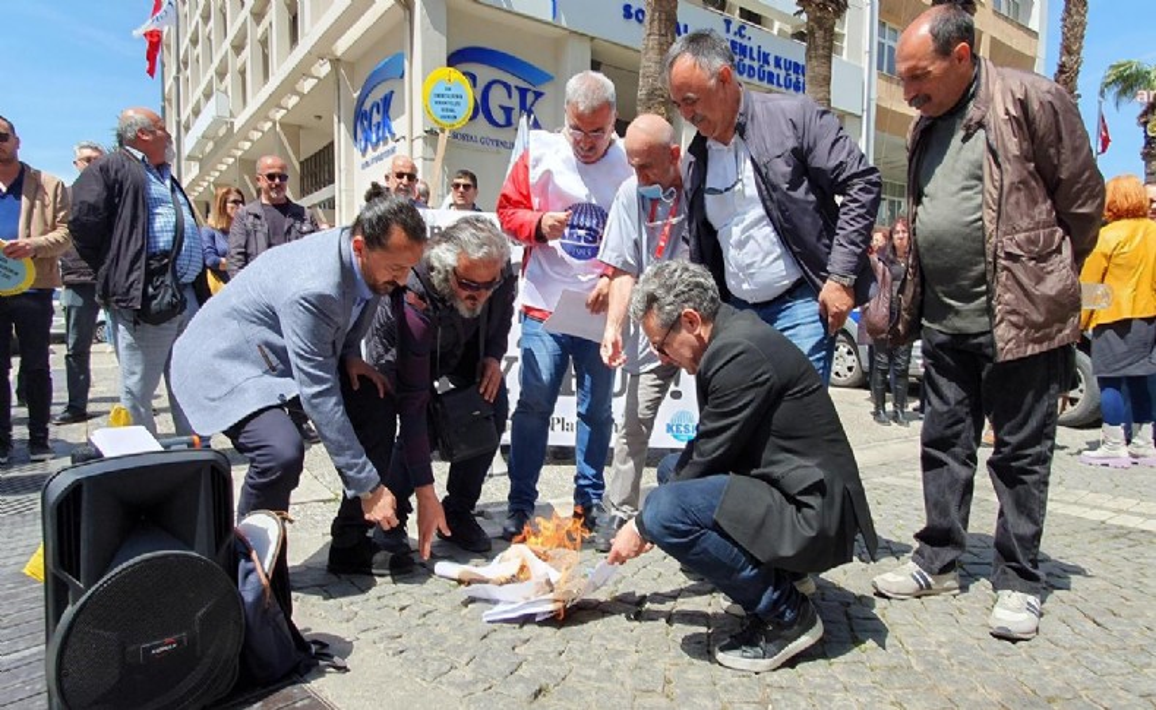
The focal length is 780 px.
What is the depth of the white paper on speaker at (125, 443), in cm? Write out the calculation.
Endpoints: (92, 444), (153, 436)
Real size ≈ 17.4 cm
Size in pixels = √((153 - 92)² + (444 - 436)²) = 62 px
Depth = focal length · real size / size in pixels = 780 · 17.4 / 62 = 218.9 cm
